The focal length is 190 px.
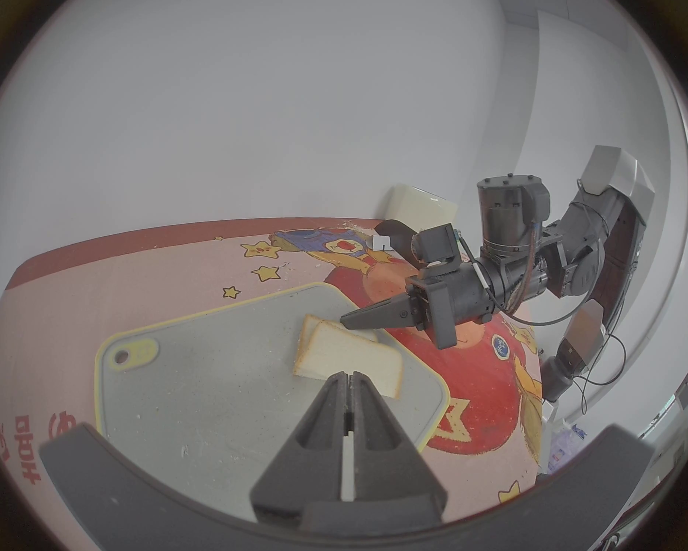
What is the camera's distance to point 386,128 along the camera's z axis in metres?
0.509

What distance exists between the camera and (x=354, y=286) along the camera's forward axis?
0.906 feet

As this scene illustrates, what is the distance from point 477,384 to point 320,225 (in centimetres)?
45.2

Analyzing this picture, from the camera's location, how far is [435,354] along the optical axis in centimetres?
19.8

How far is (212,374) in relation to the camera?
115 mm

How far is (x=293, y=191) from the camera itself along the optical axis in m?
0.439

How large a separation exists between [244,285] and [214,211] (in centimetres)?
23.9

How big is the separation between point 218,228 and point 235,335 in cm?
26.4

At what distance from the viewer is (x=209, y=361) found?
12.2 cm

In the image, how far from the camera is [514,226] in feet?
0.409

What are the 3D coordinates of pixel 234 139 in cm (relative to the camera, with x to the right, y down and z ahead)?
(-20.9, -26.0, 28.7)

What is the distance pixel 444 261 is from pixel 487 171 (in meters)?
1.413

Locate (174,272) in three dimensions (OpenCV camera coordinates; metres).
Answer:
(-0.212, -0.004, 0.191)

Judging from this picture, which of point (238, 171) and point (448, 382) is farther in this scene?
point (238, 171)

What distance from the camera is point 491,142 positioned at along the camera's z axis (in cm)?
94.6

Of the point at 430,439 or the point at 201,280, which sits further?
the point at 201,280

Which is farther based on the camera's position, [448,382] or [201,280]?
[201,280]

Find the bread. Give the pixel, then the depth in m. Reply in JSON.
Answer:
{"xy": [350, 357], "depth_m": 0.141}
